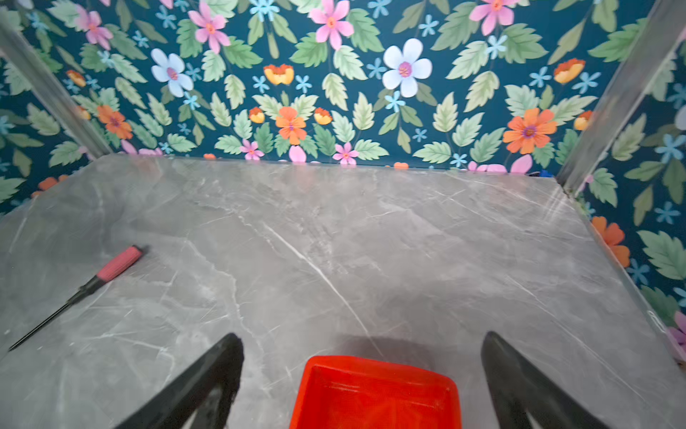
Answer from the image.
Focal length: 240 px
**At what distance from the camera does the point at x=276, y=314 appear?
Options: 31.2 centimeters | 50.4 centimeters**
31.2 centimeters

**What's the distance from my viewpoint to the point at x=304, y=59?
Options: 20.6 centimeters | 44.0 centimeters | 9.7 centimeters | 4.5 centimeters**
44.0 centimeters

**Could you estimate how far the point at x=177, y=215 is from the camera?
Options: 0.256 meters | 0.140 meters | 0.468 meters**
0.468 meters

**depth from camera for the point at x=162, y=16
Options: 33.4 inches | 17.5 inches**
17.5 inches

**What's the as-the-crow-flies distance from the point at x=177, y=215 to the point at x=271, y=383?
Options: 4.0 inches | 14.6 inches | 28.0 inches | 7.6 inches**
14.6 inches

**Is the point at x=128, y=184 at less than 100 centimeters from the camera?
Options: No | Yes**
Yes

